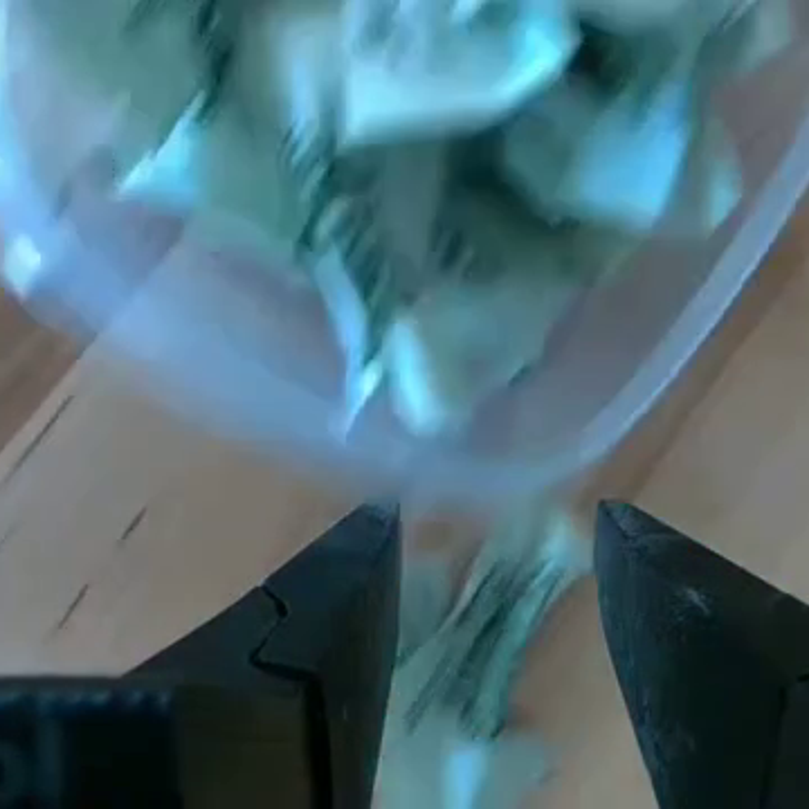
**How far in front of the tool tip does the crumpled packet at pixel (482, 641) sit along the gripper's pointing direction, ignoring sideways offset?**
~0.011 meters

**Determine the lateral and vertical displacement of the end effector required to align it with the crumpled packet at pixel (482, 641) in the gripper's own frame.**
left by 0.003 meters, down by 0.027 meters

